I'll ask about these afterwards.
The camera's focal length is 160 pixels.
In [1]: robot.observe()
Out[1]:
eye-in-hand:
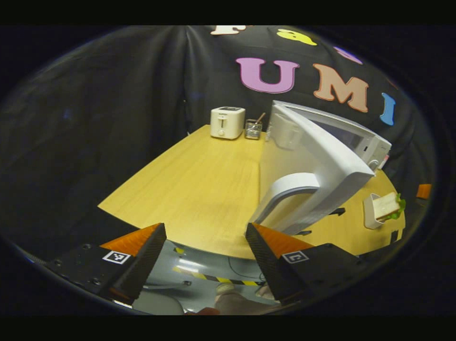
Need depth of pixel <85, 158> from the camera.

around 32.4 cm

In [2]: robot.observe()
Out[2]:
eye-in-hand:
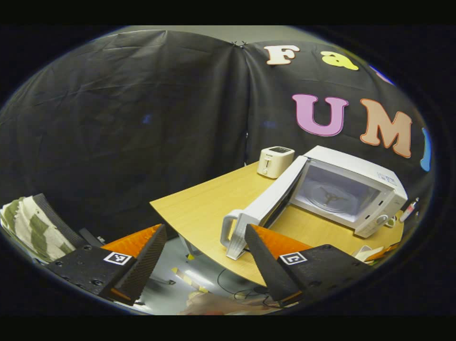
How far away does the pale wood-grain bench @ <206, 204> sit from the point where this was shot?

around 52.8 cm

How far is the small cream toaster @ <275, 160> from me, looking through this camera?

around 69.4 cm

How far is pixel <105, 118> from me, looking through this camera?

around 41.0 cm

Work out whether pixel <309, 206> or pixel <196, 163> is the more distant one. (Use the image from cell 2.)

pixel <196, 163>

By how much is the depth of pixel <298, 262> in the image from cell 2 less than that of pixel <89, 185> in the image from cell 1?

28.4 cm

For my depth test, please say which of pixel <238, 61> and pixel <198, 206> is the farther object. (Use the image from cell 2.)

pixel <238, 61>

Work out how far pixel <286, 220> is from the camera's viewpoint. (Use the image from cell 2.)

around 46.1 cm

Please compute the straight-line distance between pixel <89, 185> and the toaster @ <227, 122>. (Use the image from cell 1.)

around 59.8 cm

